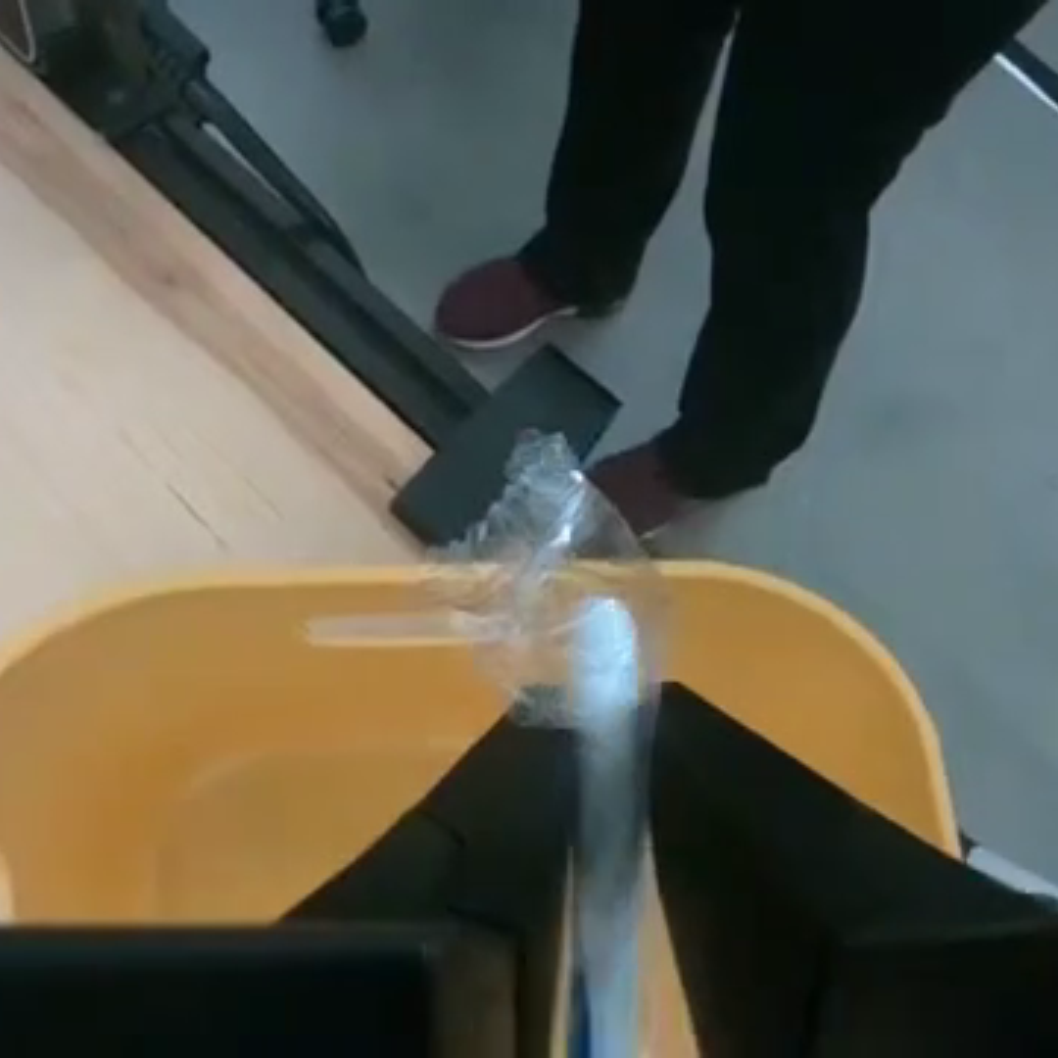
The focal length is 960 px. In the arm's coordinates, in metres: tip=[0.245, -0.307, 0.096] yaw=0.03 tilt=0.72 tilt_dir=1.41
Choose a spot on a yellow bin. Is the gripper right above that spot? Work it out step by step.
Yellow bin: pixel (168, 747)
Going straight down, the gripper lands at: (494, 795)
Error right in the image: about -0.067 m
Error up in the image: about 0.007 m
Image right, in the arm's axes = (cos(yaw), sin(yaw)) = (cos(0.03), sin(0.03)) = (1.000, 0.030)
Image up, in the arm's axes = (-sin(yaw), cos(yaw)) = (-0.030, 1.000)
Move = error right * image right + error up * image up = -0.067 * (1.000, 0.030) + 0.007 * (-0.030, 1.000) = (-0.067, 0.005) m
Target = tip + move = (0.245, -0.307) + (-0.067, 0.005) = (0.178, -0.302) m
Length of the move = sqrt((-0.067)^2 + 0.005^2) = 0.067 m
Lined up (within 0.02 m)? 0.067 >= 0.02, so no
